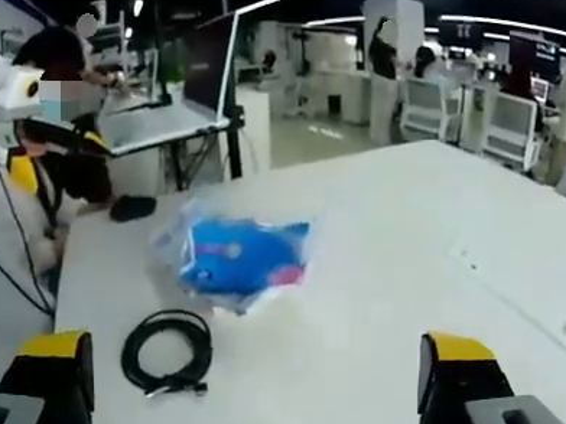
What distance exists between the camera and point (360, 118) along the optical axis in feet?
13.56

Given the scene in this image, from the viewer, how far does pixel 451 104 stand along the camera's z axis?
2.81 metres

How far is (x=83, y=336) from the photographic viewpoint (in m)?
0.09

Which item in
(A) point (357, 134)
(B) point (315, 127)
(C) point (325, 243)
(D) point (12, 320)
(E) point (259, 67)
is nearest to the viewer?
(D) point (12, 320)

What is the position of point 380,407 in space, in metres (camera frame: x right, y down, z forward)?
(0.100, 0.191, 0.244)

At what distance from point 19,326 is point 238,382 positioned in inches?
11.51

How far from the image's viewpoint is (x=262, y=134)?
7.112 feet

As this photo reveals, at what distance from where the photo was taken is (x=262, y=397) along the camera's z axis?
260 millimetres

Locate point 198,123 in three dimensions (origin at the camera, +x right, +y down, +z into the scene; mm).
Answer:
(-180, -192, 622)

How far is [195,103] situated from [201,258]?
55.0 centimetres

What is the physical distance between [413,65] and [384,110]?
3.107ft

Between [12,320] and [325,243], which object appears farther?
[325,243]

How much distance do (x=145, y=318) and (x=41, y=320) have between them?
162mm

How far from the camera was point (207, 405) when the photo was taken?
24.7 centimetres

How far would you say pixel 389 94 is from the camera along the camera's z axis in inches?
126.62

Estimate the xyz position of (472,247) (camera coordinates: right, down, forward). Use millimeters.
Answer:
(337, 65, 463)

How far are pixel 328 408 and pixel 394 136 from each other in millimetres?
3540

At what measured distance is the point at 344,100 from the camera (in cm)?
429.8

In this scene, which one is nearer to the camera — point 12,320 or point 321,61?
point 12,320

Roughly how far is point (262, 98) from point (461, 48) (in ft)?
8.22

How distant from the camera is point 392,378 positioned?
27.2cm

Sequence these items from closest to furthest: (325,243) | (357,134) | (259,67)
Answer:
1. (325,243)
2. (357,134)
3. (259,67)
